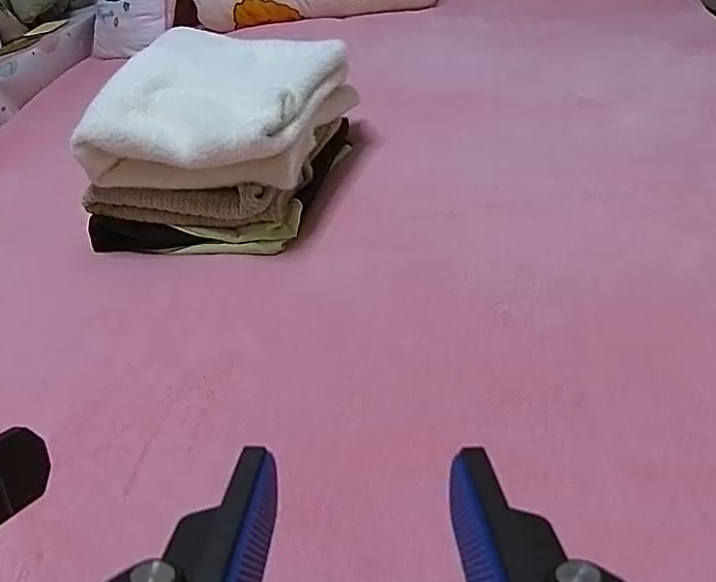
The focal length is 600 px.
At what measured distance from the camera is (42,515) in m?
0.379

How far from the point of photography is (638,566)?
0.283m

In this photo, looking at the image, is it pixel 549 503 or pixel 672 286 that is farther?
pixel 672 286

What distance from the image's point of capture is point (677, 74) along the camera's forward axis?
0.869 metres

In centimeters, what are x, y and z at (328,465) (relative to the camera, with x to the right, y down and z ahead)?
(-2.0, 11.5, 38.1)

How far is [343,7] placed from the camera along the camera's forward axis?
1.353m

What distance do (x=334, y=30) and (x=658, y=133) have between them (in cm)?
83.2

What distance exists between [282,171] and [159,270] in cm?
17.2

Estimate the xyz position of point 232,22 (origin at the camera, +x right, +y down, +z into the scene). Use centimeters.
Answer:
(-32.9, -70.4, 141.9)

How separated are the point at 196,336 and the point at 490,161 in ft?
1.333

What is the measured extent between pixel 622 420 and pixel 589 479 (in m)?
0.057

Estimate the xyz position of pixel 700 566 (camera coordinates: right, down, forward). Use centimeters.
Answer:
(19.6, 15.6, 27.2)

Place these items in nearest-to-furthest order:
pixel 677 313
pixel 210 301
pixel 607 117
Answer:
1. pixel 677 313
2. pixel 210 301
3. pixel 607 117

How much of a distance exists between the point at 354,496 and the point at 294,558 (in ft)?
0.184

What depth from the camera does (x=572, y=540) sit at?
0.306m

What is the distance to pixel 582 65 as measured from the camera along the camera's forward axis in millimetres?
933

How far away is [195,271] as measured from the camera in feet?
1.967

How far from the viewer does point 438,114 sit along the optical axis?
82.9 centimetres

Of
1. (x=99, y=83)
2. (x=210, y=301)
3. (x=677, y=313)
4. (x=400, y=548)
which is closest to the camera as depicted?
(x=400, y=548)

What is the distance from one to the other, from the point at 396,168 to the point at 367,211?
0.109 m

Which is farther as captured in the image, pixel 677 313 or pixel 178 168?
pixel 178 168

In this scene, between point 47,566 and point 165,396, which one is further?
point 165,396

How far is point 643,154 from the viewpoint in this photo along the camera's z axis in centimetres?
66.9
